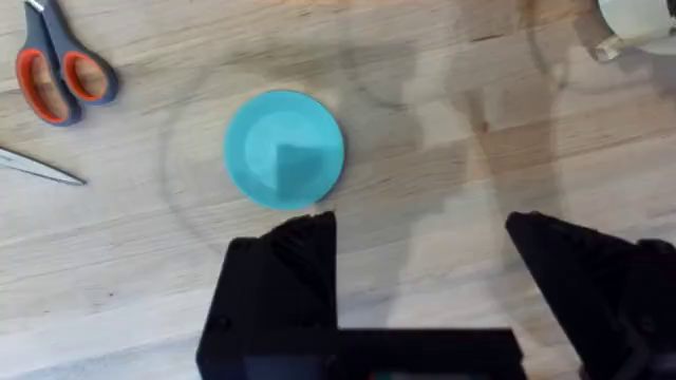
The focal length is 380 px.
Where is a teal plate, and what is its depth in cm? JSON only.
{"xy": [282, 148], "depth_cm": 37.3}
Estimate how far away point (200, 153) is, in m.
0.37
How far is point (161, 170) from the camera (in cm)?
37.4
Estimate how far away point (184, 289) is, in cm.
40.1
